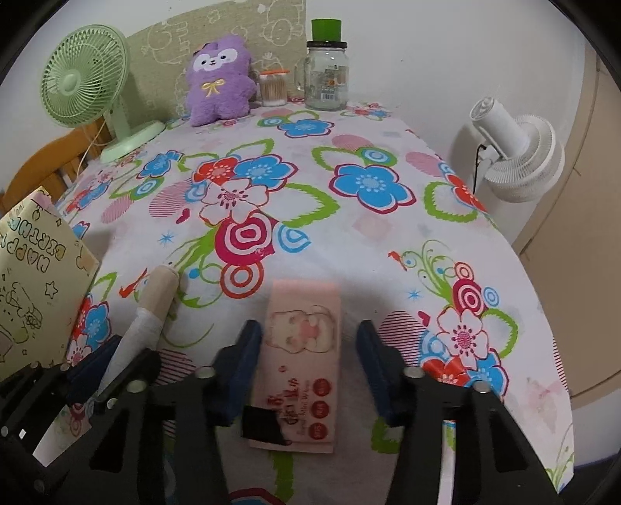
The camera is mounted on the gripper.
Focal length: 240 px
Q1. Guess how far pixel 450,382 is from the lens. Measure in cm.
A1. Maybe 10.3 centimeters.

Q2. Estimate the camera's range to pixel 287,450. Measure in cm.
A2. Roughly 8.5 centimeters from the viewpoint.

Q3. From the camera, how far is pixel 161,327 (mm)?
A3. 118 millimeters from the camera.

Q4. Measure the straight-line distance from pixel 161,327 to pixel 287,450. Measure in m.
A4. Around 0.096 meters.

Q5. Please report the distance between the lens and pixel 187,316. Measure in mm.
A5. It's about 132 millimeters away.

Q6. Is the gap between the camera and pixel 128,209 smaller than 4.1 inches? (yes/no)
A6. No.

